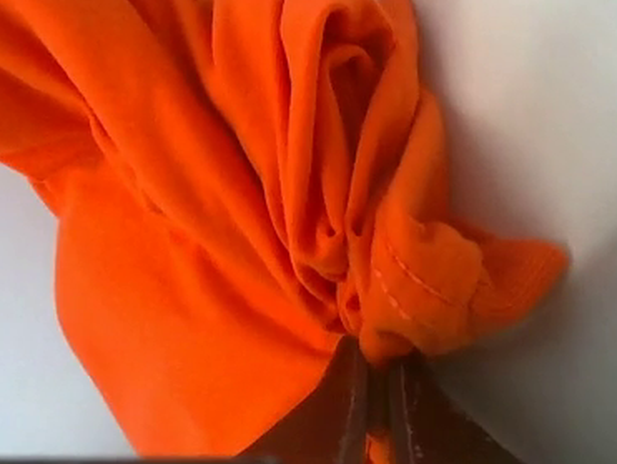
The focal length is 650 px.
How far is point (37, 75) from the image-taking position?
0.539ft

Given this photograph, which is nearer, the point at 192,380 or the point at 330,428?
the point at 330,428

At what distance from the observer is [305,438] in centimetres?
8.6

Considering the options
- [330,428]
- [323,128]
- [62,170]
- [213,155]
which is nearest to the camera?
[330,428]

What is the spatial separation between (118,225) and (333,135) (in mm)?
73

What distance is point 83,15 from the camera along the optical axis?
154 millimetres

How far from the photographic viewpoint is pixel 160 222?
17.2cm

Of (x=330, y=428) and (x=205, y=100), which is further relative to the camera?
(x=205, y=100)

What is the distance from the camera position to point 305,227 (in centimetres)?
13.7

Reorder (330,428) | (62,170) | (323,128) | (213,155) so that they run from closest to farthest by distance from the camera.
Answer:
(330,428), (323,128), (213,155), (62,170)

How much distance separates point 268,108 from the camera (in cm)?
14.6

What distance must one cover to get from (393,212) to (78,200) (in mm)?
101

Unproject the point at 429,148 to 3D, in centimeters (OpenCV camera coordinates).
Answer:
(2.5, -1.7, 13.2)

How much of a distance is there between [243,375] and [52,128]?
0.080m

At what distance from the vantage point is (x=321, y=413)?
96 millimetres

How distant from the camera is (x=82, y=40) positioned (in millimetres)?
153

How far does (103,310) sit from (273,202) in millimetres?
68

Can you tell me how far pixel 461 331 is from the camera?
0.384 ft

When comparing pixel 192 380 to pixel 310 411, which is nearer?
pixel 310 411

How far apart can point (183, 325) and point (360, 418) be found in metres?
0.083

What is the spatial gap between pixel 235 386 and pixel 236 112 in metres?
0.066

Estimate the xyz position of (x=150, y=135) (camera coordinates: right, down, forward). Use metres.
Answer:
(-0.035, -0.022, 0.155)

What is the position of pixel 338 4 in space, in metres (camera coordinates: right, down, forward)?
(0.006, -0.044, 0.128)
